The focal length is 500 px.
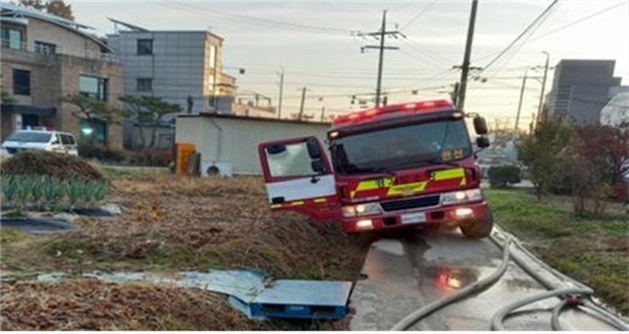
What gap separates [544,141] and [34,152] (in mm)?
14038

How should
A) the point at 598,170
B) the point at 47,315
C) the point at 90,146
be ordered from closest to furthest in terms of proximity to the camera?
1. the point at 47,315
2. the point at 598,170
3. the point at 90,146

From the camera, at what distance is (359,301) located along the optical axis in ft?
16.4

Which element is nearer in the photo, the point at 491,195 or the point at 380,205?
the point at 380,205

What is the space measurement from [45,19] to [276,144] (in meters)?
33.3

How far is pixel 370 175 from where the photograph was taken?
728cm

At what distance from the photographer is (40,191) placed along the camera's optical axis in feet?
28.2

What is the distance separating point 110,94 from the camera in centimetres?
3700

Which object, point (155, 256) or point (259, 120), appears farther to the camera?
point (259, 120)

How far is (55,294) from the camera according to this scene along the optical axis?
3.75m

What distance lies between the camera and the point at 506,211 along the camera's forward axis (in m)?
13.0

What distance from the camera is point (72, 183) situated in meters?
9.12

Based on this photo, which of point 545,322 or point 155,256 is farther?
point 155,256

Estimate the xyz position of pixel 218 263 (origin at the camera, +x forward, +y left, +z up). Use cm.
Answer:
(546, 104, -104)

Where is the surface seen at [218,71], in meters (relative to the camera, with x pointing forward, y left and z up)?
(44.22, 8.42, 8.38)

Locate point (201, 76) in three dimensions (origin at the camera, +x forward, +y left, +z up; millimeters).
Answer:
(40312, 9042, 7277)

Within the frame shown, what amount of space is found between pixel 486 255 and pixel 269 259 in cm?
334

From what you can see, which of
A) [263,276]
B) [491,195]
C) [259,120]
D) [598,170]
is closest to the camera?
[263,276]

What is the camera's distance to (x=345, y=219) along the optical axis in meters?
7.45

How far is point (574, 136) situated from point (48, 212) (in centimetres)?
1398

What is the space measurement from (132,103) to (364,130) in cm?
3274

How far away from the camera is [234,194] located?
46.8ft

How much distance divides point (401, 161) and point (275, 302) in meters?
3.69
